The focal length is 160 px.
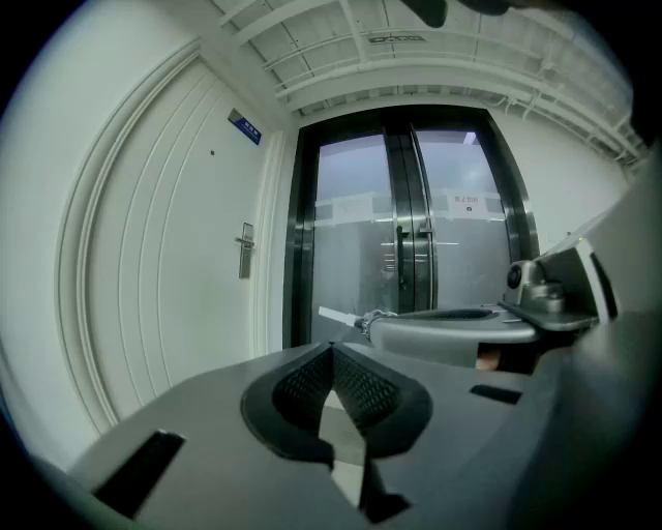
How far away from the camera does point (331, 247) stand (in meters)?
1.194

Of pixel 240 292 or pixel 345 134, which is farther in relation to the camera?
pixel 345 134

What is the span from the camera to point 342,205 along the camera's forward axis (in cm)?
119.2

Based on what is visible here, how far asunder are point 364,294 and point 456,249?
69.9cm

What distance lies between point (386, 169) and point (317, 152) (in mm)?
705

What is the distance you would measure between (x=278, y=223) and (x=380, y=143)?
111.0cm

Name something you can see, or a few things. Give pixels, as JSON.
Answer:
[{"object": "key", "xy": [338, 316]}]

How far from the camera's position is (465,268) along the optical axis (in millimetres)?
835

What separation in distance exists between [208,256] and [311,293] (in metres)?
0.769

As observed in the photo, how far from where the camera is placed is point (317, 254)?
4.039ft

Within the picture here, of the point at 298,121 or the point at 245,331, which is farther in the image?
the point at 298,121

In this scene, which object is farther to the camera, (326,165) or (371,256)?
(326,165)

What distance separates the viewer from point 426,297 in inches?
35.79

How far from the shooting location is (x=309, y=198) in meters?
1.300

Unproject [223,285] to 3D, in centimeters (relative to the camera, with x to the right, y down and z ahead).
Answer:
(-56.2, 10.5, 72.0)

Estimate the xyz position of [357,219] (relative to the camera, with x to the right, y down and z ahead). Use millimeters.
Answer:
(194, -341, 1139)

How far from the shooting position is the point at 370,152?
3.779ft

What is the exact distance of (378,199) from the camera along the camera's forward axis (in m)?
1.098
